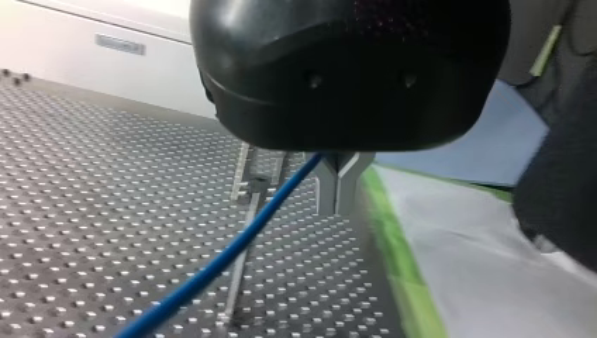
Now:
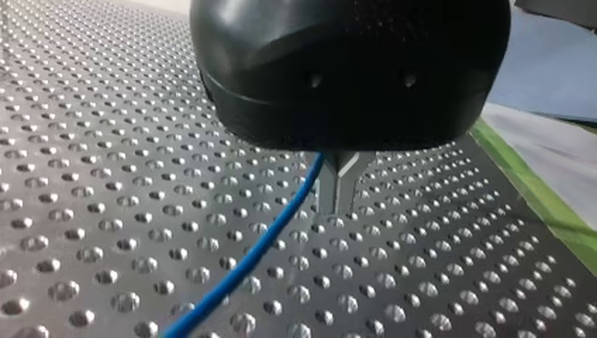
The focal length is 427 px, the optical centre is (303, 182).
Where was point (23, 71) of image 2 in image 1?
out of view
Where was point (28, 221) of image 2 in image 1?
out of view
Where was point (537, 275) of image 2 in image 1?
out of view
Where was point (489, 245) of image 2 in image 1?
out of view
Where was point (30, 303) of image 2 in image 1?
out of view
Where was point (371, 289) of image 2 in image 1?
out of view
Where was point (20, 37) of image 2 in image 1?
out of view
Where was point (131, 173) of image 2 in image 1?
out of view
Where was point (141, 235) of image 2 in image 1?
out of view
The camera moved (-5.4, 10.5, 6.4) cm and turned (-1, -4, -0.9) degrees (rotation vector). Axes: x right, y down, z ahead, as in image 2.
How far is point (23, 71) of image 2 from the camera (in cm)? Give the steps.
Same point in image 1: out of view, so can't triangulate
Depth ≈ 29.9 cm
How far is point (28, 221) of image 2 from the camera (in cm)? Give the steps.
Same point in image 1: out of view, so can't triangulate
Depth ≈ 16.8 cm
